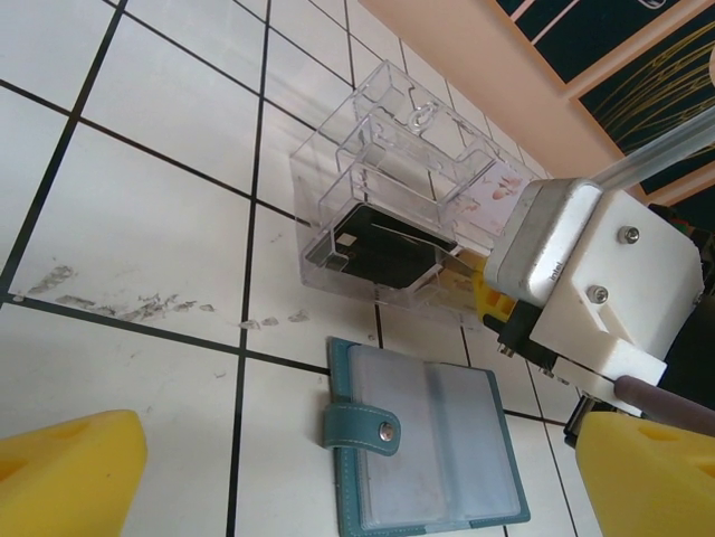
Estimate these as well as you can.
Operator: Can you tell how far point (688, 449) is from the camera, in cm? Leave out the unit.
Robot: 7.3
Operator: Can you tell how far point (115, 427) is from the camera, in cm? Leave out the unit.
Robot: 8.5
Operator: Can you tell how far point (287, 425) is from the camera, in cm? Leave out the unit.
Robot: 21.6
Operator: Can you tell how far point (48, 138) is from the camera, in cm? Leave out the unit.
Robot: 19.9
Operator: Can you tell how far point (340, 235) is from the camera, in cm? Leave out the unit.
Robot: 26.3
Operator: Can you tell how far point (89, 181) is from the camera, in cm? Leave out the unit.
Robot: 20.4
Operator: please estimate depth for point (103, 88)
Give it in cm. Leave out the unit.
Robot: 23.2
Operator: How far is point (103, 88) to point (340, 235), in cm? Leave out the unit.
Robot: 14.9
